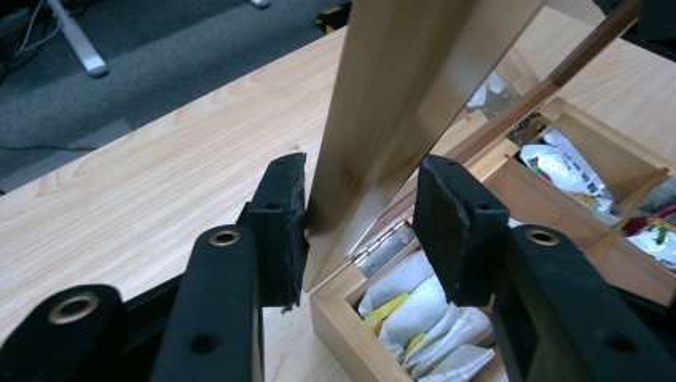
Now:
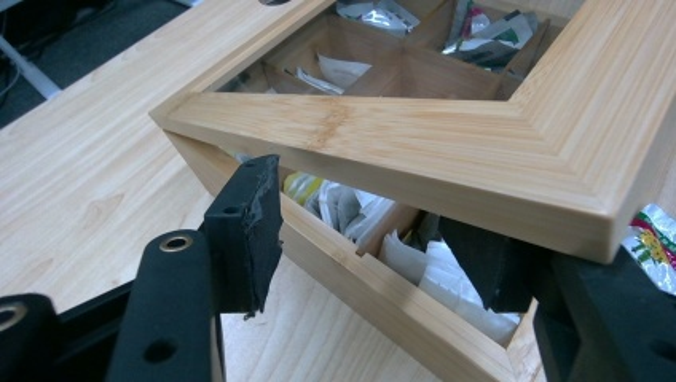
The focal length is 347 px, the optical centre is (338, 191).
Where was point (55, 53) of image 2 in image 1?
[98, 13]
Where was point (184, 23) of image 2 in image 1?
[286, 69]
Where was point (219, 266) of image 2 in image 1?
on the gripper
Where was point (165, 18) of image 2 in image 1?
[217, 3]
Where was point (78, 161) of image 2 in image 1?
[153, 236]
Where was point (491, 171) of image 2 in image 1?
out of view
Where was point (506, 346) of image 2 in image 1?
out of view
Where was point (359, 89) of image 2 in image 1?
hidden
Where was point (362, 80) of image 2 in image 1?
hidden
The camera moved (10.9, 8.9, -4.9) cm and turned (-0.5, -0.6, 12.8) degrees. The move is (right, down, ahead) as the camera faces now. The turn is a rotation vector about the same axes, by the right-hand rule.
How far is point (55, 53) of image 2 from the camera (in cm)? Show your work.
Match in image 1: (98, 13)
Lens distortion: small
With the camera's turn undone = (98, 13) rotated by (0.5, 0.6, -12.8) degrees = (69, 68)
Parallax in y = 68 − 53 = 15 px
Pixels from centre = 68 − 191 = -123 px
Depth = (focal length × move down − pixels from centre × move ahead) ÷ parallax = (347 × 8.9 − (-123) × (-4.9)) ÷ 15 = (3088.3 − 602.7) ÷ 15 = 2485.6 ÷ 15 = 165.7 cm
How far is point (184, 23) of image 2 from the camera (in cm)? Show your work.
Match in image 1: (286, 69)
Lens distortion: small
With the camera's turn undone = (286, 69) rotated by (0.5, 0.6, -12.8) degrees = (263, 80)
Parallax in x = 263 − 184 = 79 px
Pixels from centre = 263 − 338 = -75 px
Depth = (focal length × move right − pixels from centre × move ahead) ÷ parallax = (347 × 10.9 − (-75) × (-4.9)) ÷ 79 = (3782.3 − 367.5) ÷ 79 = 3414.8 ÷ 79 = 43.2 cm
